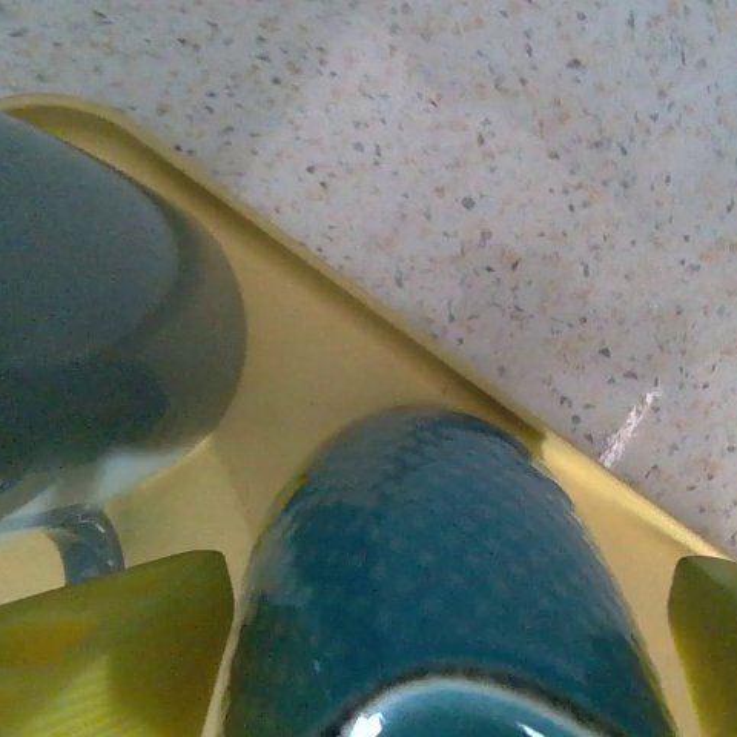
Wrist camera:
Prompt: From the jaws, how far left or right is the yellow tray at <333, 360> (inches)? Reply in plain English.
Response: Laterally, the yellow tray at <333, 360> lies away from the gripper tips by 1.2 inches left.

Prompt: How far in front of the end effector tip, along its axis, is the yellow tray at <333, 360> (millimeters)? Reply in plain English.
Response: Depth-wise, along the approach, the yellow tray at <333, 360> lies in front of the fingers by 77 millimeters.

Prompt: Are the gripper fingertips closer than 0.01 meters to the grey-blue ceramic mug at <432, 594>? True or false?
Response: False.

